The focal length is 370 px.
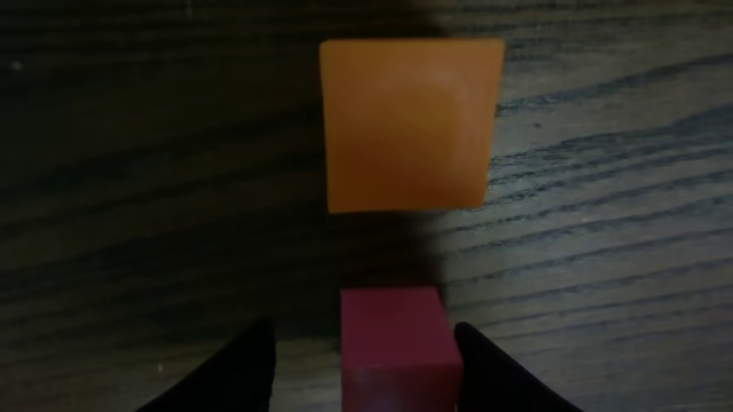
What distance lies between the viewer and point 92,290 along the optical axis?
0.097m

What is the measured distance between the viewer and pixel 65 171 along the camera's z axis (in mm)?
83

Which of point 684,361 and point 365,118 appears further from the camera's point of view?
point 684,361

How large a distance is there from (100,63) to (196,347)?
77 mm

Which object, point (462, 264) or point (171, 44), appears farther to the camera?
point (462, 264)

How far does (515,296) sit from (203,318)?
3.45 inches

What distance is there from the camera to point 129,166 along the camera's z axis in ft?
0.273

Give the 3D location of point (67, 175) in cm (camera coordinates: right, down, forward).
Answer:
(-6.6, -0.7, 8.3)

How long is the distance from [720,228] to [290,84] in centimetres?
11.7

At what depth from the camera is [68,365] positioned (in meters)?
0.107

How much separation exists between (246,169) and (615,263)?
101mm

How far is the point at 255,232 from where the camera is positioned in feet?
0.302

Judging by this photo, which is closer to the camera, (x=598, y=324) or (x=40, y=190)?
(x=40, y=190)

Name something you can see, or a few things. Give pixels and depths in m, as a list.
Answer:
- pink-red cube (400, 355): 0.076 m
- orange cube (412, 124): 0.054 m

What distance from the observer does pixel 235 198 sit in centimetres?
8.8

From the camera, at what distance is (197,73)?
0.076 metres

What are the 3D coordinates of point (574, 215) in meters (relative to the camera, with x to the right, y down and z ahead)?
(0.055, 0.002, 0.094)

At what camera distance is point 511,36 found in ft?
0.249
